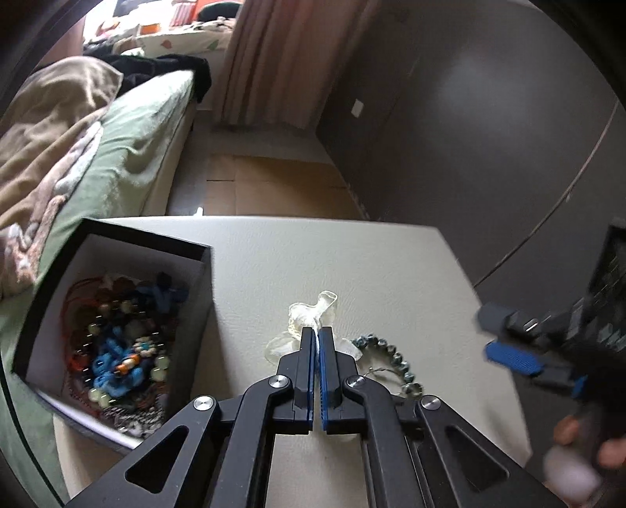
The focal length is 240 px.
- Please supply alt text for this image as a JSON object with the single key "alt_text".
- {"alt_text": "A dark two-jawed gripper above a pale table with a beaded bracelet, a sheer cream-coloured item and an open box of jewellery, beside a bed."}
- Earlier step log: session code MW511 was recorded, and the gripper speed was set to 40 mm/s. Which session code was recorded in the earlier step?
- The session code recorded in the earlier step was MW511.
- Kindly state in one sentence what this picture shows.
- The picture shows a gripper positioned over a pale table in a bedroom, close to a beaded bracelet and an open box of jewellery.
- The pale table seen at 313,254 and the point at 372,180: which one is nearer to the camera?
- the pale table seen at 313,254
- Depth ordering question: the point at 165,185 in front of the point at 175,355 relative to the camera?
- no
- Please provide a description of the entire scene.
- A dark gripper with two jaws reaches over a pale table, where a sheer, cream-coloured piece of fabric and a string of dark beads lie near its tips. An open box with a dark rim, filled with beaded jewellery, stands on the left. A bed with rumpled covers, a curtain and a dark grey wall are visible beyond the table.
